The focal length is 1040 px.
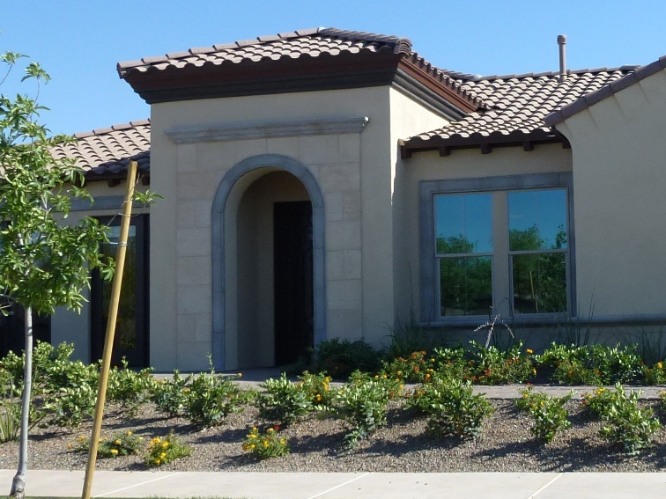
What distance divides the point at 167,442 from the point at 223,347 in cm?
487

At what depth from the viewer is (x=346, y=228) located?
1398cm

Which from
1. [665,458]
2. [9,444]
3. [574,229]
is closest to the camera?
[665,458]

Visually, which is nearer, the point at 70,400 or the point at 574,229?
the point at 70,400

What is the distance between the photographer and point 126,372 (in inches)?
447

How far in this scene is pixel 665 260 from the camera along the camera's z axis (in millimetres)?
12872

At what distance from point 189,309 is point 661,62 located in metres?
7.16

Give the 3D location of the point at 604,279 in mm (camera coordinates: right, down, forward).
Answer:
(3501, 387, 13134)

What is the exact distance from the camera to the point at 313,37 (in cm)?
1576

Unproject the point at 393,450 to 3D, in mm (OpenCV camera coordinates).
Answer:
(540, 1796, 9245)

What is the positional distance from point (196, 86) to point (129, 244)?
289 cm

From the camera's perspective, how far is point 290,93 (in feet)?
47.2

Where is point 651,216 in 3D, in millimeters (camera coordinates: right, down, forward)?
(4054, -416, 12932)

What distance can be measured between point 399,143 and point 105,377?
8.24m

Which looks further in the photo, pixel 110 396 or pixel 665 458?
pixel 110 396

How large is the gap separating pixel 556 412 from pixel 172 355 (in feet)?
23.5

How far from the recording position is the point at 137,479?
9032 millimetres

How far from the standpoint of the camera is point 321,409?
10.0 metres

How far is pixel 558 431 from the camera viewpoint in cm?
897

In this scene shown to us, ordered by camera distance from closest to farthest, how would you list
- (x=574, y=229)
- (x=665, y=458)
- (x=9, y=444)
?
(x=665, y=458) < (x=9, y=444) < (x=574, y=229)

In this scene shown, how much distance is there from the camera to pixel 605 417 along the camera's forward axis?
8.91 meters

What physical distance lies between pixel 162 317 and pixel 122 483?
605cm

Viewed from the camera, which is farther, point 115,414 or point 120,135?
point 120,135
